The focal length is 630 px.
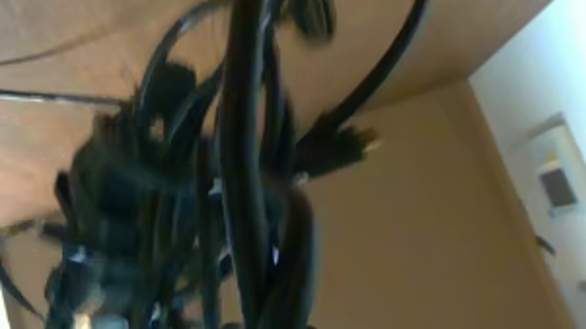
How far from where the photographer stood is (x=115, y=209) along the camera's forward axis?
331 mm

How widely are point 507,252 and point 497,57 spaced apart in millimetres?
326

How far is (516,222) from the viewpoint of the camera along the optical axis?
3.526ft

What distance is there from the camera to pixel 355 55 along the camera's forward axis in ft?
2.288

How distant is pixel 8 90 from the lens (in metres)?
0.464

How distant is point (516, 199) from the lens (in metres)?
1.080

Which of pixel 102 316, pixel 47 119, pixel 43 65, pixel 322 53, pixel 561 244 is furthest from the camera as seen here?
pixel 561 244

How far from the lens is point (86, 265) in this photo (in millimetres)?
335

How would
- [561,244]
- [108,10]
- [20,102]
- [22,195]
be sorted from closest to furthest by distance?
[108,10] → [20,102] → [22,195] → [561,244]

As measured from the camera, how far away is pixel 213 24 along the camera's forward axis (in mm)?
476

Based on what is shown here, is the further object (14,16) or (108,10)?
(108,10)

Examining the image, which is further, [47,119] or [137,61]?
[47,119]

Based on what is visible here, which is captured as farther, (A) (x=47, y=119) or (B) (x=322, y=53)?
(B) (x=322, y=53)

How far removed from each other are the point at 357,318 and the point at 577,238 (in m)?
0.353

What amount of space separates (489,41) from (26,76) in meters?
0.635

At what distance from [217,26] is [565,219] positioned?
68.1cm

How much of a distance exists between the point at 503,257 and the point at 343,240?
0.268m

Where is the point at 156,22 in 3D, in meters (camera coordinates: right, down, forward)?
(-0.095, -0.099, 0.436)

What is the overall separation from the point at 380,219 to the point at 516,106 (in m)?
0.281

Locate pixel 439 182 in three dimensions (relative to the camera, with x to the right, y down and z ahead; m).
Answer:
(0.246, 0.029, 1.079)

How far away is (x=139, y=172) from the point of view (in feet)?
1.061

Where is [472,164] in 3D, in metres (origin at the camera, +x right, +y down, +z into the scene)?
(0.306, -0.001, 1.090)

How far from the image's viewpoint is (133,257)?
333 mm
